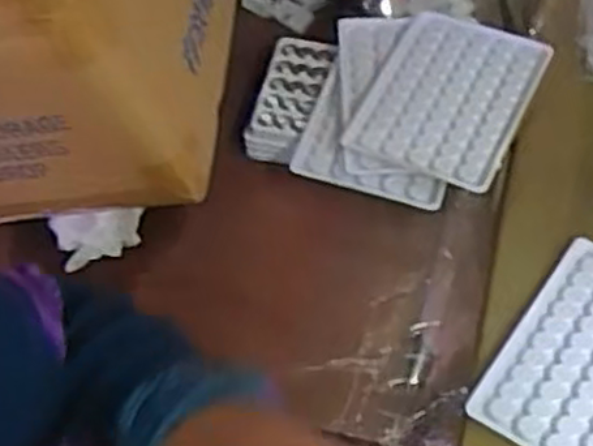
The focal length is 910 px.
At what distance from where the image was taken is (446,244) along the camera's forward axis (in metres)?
0.551

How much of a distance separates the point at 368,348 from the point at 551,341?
0.104 metres

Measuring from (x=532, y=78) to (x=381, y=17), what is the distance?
111mm

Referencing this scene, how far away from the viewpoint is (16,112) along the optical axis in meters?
0.430

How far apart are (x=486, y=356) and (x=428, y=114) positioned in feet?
0.565

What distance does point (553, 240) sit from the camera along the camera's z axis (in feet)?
1.650

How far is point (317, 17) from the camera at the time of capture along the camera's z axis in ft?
2.163

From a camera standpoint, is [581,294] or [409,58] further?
[409,58]

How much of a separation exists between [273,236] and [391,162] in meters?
0.086

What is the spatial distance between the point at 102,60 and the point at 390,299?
0.223 meters

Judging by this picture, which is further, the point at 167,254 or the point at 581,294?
the point at 167,254

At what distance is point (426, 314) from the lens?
0.525m

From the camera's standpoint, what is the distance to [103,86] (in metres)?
0.411

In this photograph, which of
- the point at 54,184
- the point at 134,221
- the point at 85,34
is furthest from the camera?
the point at 134,221

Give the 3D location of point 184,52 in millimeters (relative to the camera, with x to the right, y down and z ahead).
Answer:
(-57, -87, 474)

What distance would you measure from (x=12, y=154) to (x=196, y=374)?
0.175 meters

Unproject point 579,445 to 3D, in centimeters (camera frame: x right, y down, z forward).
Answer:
(13.7, 10.8, 43.2)

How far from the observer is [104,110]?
16.76 inches

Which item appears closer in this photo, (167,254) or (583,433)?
(583,433)

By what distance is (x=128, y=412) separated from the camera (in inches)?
13.16

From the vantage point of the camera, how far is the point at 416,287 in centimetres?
53.7

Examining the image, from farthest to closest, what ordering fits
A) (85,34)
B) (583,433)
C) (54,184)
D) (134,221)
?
1. (134,221)
2. (54,184)
3. (583,433)
4. (85,34)

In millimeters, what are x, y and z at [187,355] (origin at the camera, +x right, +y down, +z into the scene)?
(-42, 51, 355)
